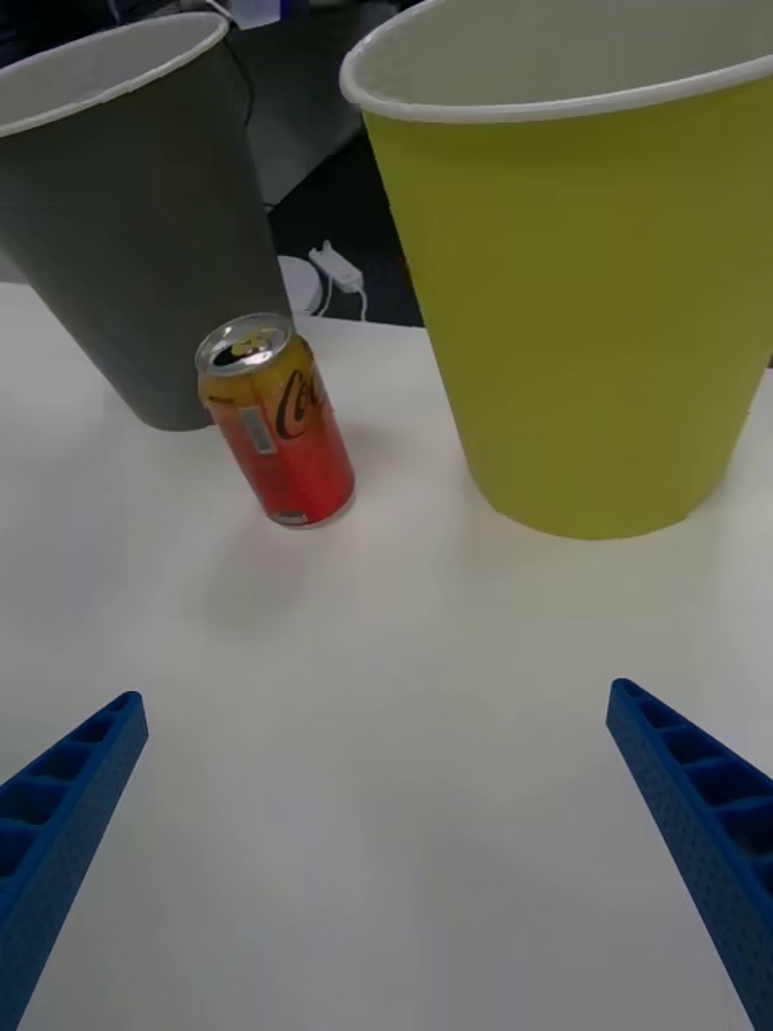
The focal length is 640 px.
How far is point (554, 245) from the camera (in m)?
0.22
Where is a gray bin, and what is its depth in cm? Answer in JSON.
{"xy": [139, 208], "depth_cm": 37.4}
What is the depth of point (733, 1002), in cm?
21.5
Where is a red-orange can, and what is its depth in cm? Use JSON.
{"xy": [276, 422], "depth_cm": 33.8}
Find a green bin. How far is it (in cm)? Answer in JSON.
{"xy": [590, 273], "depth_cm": 22.4}
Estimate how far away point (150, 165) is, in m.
0.36
